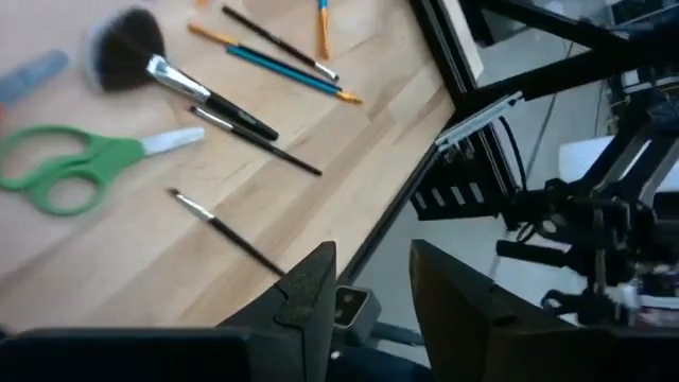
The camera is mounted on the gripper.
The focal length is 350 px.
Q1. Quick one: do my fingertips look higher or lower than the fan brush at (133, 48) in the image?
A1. lower

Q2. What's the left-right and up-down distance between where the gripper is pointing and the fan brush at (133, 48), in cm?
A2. left: 16.1 centimeters and up: 7.1 centimeters

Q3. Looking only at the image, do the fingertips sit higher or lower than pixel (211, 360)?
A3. higher

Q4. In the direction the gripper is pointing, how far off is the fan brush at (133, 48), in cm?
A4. 16.8 centimeters

